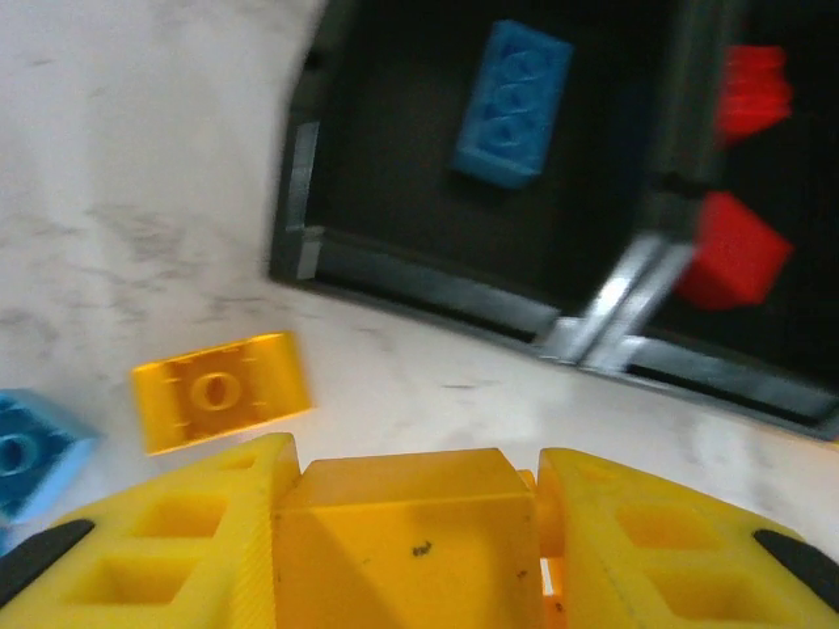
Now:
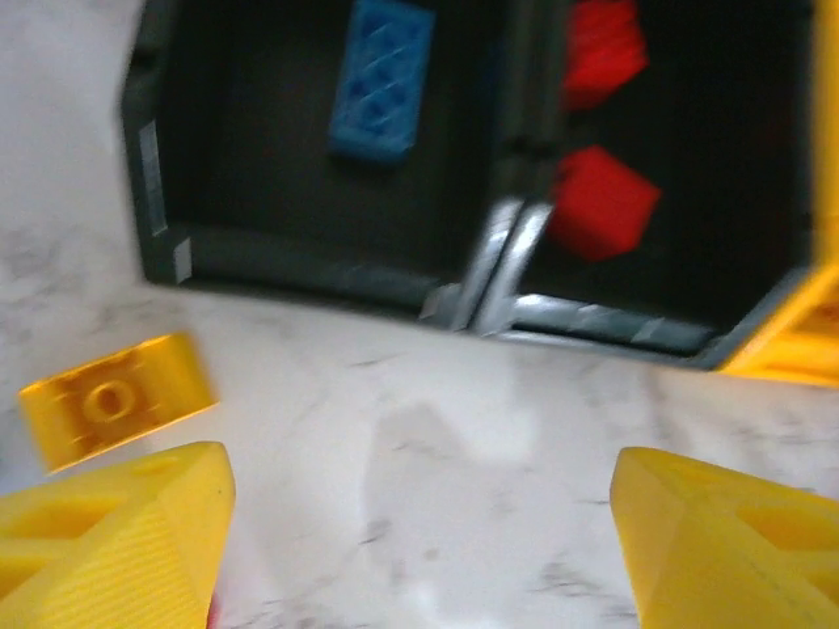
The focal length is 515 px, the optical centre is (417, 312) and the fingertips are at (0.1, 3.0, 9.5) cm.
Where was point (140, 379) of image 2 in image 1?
[246, 373]
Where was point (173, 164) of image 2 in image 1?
[317, 165]
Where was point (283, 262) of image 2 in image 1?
[406, 274]
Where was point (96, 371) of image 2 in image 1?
[206, 360]
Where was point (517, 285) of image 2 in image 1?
[642, 325]
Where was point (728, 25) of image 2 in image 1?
out of view
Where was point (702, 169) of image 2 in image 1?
out of view
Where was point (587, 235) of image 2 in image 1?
[707, 283]
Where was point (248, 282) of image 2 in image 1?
[366, 289]
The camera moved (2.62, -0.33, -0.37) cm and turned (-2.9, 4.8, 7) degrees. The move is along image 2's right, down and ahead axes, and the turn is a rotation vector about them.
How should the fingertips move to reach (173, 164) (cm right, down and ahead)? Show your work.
In image 1: (317, 165)
Lens distortion: small
Corrected for the turn = (317, 165) rotated by (2.9, -4.8, -7) degrees = (250, 149)
Shift in x = 250 - 173 = 77 px
Pixels from centre = 250 - 417 = -167 px
Depth = (focal length · move right - pixels from centre · move ahead) / shift = (515 · 2.62 - (-167) · (-0.37)) / 77 = (1349.3 - 61.79) / 77 = 1287.51 / 77 = 16.7 cm
Right of the camera = (x - centre x) · depth / focal length = (173 - 417) · 16.7 / 515 = -7.9 cm
Down from the camera = (y - centre y) · depth / focal length = (164 - 312) · 16.7 / 515 = -4.8 cm
Offset = (right, down, depth) - fingertips = (-7.9, -4.8, 16.7) - (0.1, 3.0, 9.5) = (-8.0, -7.8, 7.2) cm
Between the fingers? no
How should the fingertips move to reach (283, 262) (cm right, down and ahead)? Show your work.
In image 1: (406, 274)
Lens distortion: small
Corrected for the turn = (406, 274) rotated by (2.9, -4.8, -7) degrees = (356, 252)
Shift in x = 356 - 283 = 73 px
Pixels from centre = 356 - 417 = -61 px
Depth = (focal length · move right - pixels from centre · move ahead) / shift = (515 · 2.62 - (-61) · (-0.37)) / 73 = (1349.3 - 22.57) / 73 = 1326.73 / 73 = 18.2 cm
Right of the camera = (x - centre x) · depth / focal length = (283 - 417) · 18.2 / 515 = -4.7 cm
Down from the camera = (y - centre y) · depth / focal length = (262 - 312) · 18.2 / 515 = -1.8 cm
Offset = (right, down, depth) - fingertips = (-4.7, -1.8, 18.2) - (0.1, 3.0, 9.5) = (-4.8, -4.8, 8.7) cm
Between the fingers? no
